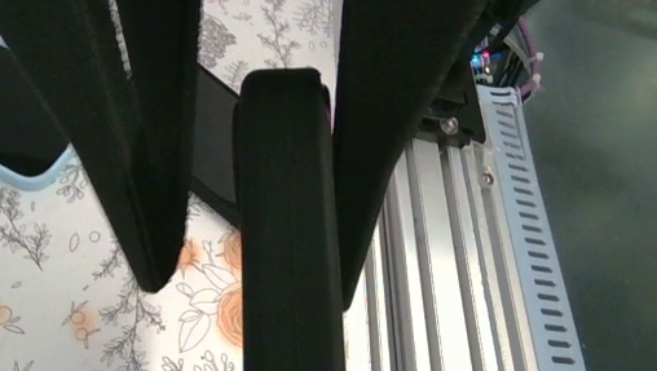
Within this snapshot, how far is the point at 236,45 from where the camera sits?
42.2cm

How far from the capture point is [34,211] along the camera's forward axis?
30.1cm

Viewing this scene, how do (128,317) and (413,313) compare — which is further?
(413,313)

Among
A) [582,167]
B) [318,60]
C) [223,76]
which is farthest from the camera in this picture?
[582,167]

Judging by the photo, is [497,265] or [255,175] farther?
[497,265]

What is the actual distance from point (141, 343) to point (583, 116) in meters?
0.437

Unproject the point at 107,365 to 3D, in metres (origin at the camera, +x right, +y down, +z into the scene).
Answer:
(-0.113, 0.092, 0.275)

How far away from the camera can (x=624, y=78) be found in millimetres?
590

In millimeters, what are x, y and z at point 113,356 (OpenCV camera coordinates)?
(-112, 88, 279)

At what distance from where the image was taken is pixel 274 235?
0.226 ft

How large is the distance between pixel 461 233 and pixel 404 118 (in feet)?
1.115

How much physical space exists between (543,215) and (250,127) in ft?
1.350

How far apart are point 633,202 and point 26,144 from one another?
1.545 ft

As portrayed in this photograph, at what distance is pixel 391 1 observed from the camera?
0.227ft

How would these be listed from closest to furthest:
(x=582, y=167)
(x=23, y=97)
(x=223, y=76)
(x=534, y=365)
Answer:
(x=23, y=97), (x=534, y=365), (x=223, y=76), (x=582, y=167)

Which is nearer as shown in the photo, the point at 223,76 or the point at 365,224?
the point at 365,224

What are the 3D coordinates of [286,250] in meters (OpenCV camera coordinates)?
(-0.005, 0.008, 0.068)

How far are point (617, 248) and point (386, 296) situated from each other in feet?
0.708

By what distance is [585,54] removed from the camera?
0.586 metres

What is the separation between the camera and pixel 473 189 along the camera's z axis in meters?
0.428

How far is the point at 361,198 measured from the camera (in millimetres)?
88

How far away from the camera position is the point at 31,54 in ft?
0.252

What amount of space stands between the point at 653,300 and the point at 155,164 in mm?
445
